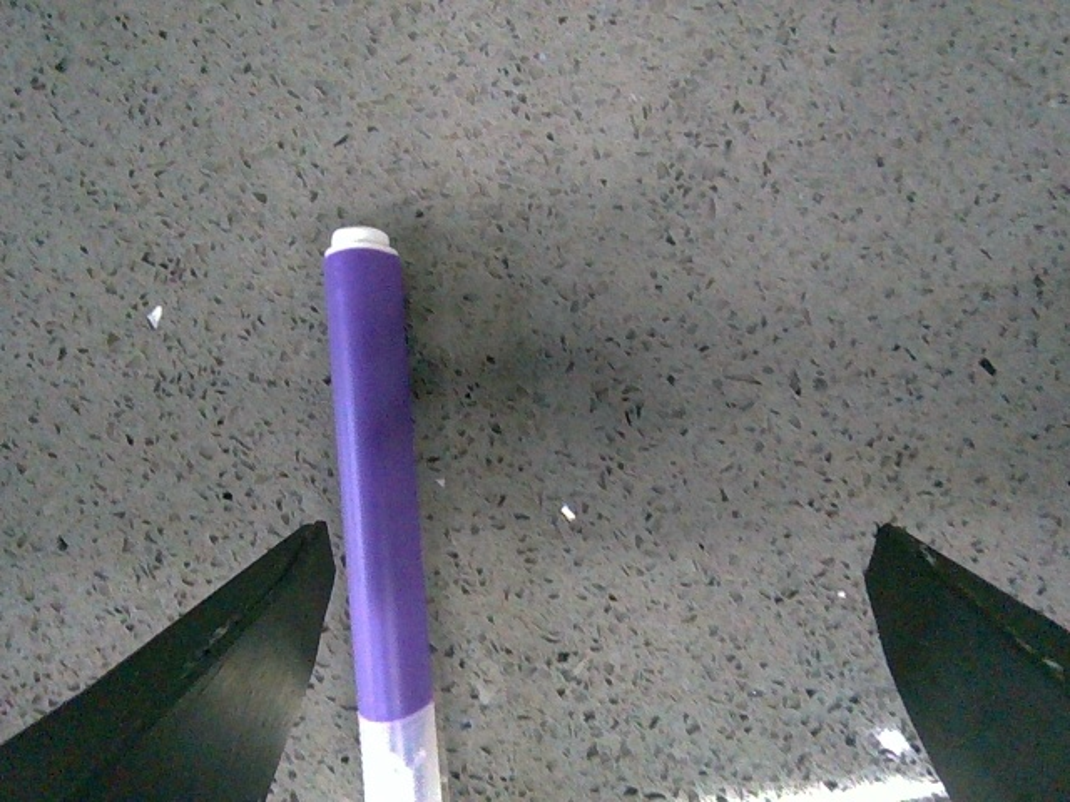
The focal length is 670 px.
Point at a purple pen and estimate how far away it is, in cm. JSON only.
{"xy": [361, 266], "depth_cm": 13.3}
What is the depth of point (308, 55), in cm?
15.0
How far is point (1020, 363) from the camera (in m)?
0.147
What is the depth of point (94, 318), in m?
0.146
